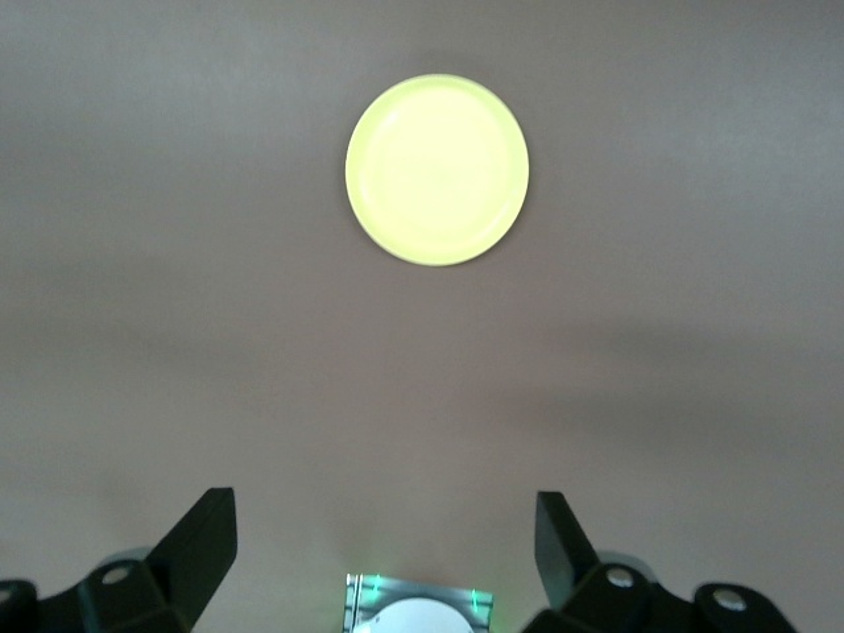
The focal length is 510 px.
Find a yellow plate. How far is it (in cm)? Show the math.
Pixel: (438, 150)
Opposite edges: (437, 75), (437, 264)
Apparent size = 264 − 75 = 189 px
True size ≈ 18.5 cm
Distance from the camera = focal length × true size / apparent size = 510 × 18.5 / 189 = 49.9 cm
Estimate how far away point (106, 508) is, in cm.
66.4
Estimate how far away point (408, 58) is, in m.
0.499
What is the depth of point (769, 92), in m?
0.485
